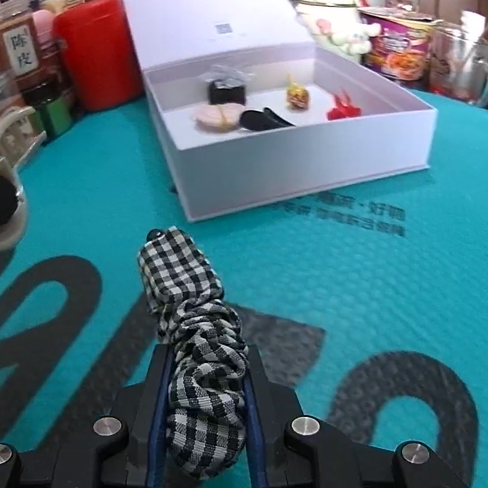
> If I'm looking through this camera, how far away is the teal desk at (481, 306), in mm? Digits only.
175
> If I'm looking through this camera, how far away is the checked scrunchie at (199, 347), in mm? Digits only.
102
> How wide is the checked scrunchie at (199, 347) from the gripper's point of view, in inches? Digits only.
0.9
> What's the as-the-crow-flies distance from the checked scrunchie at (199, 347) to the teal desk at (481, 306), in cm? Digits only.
18.4
